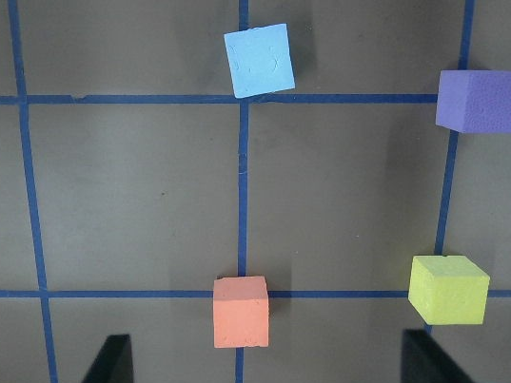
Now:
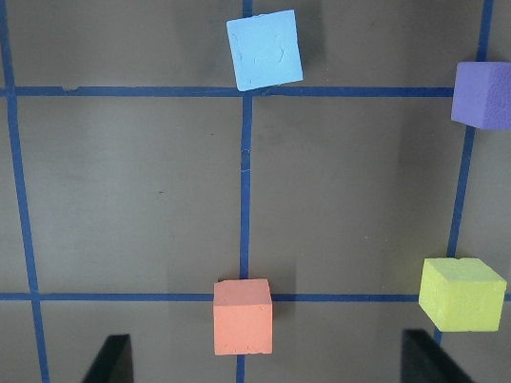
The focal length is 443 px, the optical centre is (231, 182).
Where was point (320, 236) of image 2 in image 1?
[313, 234]
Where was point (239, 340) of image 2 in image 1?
[237, 333]
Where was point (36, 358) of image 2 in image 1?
[44, 353]
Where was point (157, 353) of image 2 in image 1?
[160, 347]
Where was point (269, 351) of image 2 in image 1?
[266, 344]
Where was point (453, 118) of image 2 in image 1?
[437, 123]
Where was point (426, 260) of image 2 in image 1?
[415, 258]
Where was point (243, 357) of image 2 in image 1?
[241, 351]
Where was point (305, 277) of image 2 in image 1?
[300, 275]
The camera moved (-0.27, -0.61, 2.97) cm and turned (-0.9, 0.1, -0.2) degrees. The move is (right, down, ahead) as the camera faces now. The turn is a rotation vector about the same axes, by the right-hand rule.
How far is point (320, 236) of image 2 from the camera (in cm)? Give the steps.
Same point in image 1: (313, 234)
Lens distortion: small
Without the rotation = (313, 234) rotated by (0.9, -0.1, 0.2) degrees = (312, 227)
Parallax in y = 227 - 236 = -9 px, too small to triangulate
Depth by eye: about 50.2 cm
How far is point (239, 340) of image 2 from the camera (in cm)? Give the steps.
Same point in image 1: (237, 333)
Lens distortion: small
Without the rotation = (237, 333) rotated by (0.9, -0.1, 0.2) degrees = (236, 325)
Parallax in y = 325 - 340 = -15 px
Pixels from centre = 325 - 182 = 143 px
Depth = (focal length * move down - pixels from centre * move ahead) / parallax = (443 * (-0.61) - 143 * 2.97) / (-15) = (-270.23 - 424.71) / (-15) = -694.94 / (-15) = 46.3 cm
